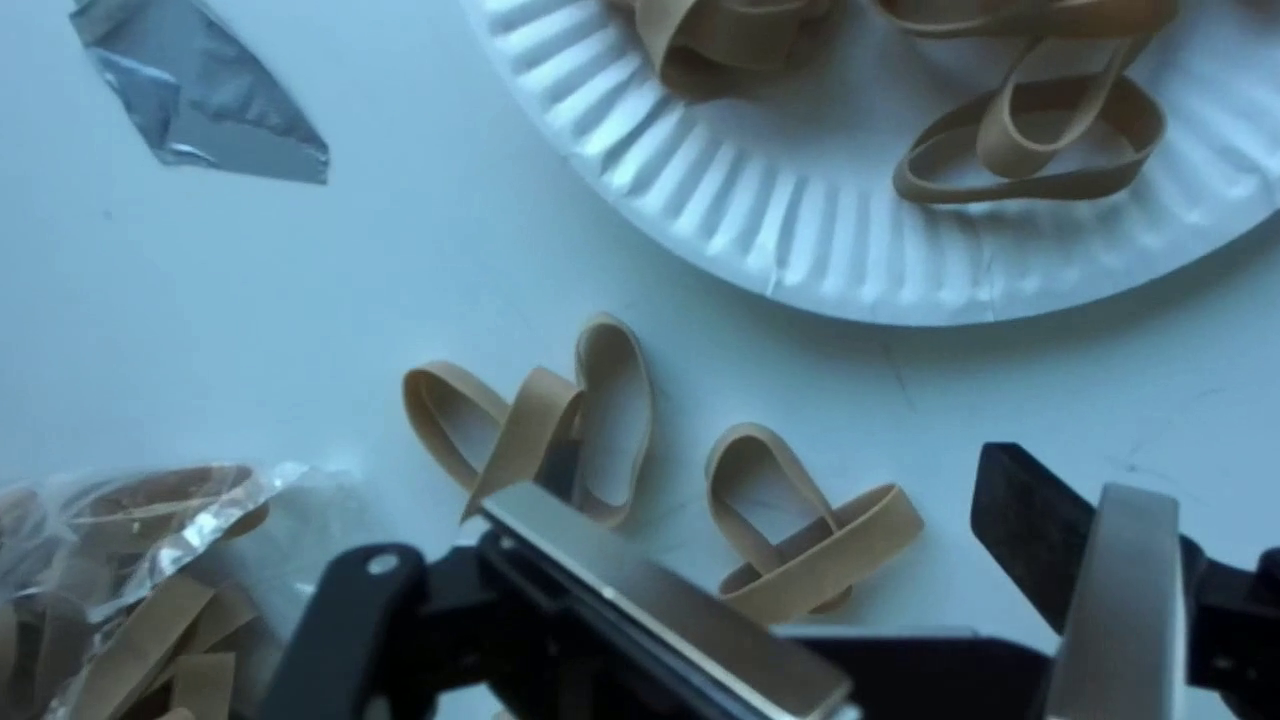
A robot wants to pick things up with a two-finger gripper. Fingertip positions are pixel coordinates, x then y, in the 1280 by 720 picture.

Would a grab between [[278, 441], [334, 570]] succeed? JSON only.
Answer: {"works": false, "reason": "misses"}

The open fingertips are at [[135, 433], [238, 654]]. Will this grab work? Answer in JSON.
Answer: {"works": true}

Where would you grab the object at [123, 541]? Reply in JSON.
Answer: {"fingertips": [[138, 489], [189, 617]]}

